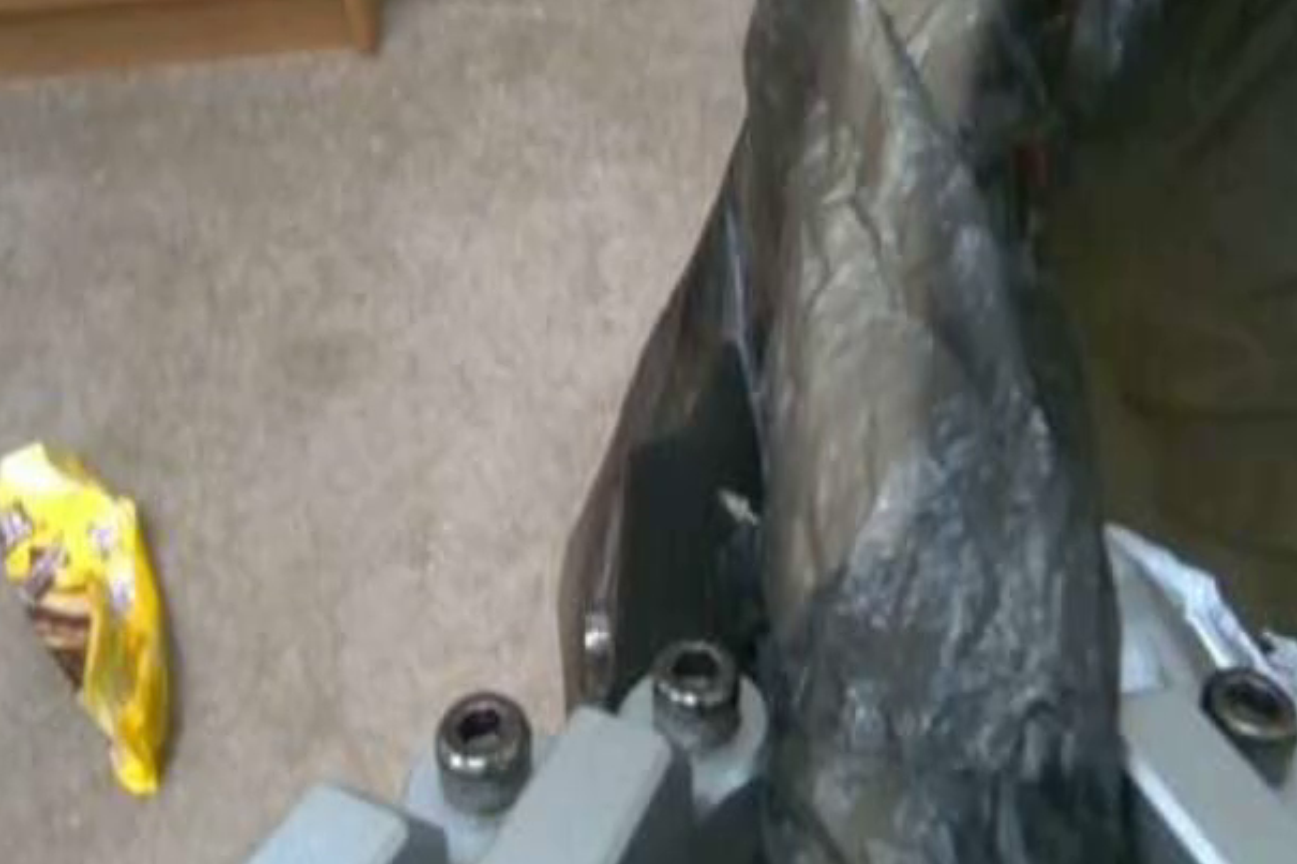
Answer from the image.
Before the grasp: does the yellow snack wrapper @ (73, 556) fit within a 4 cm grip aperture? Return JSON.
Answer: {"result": false}
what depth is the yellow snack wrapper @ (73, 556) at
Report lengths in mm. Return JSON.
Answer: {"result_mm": 602}
